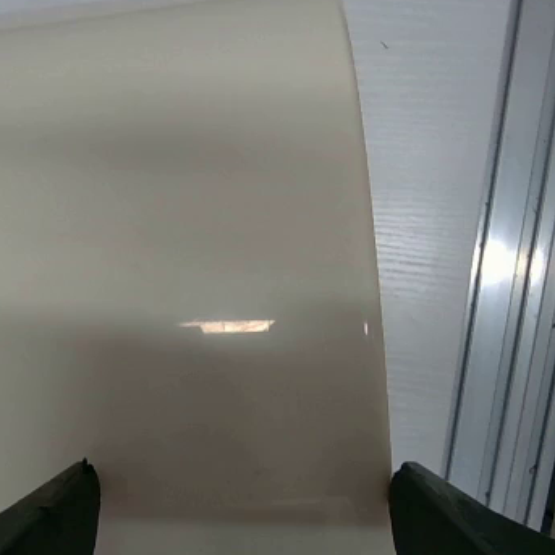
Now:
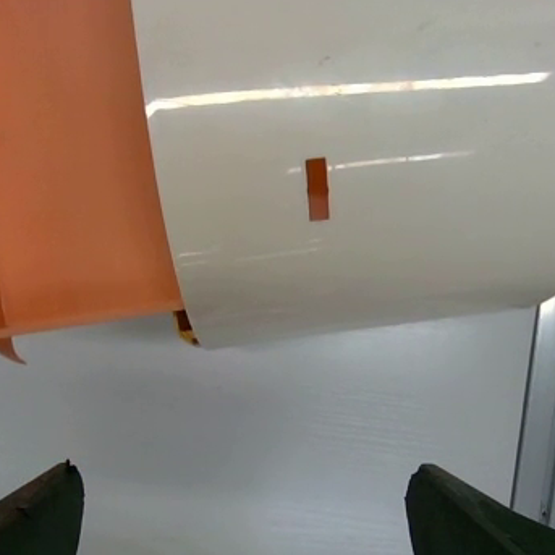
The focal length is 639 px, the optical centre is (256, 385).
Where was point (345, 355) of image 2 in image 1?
hidden
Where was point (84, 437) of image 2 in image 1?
out of view
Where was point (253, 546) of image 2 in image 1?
out of view
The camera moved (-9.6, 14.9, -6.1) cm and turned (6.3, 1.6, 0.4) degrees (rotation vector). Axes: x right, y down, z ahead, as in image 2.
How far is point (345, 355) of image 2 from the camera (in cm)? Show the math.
In image 1: hidden, so can't triangulate
Depth by eye ≈ 47.3 cm
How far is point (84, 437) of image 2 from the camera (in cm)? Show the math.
In image 1: out of view, so can't triangulate
Depth by eye ≈ 49.1 cm
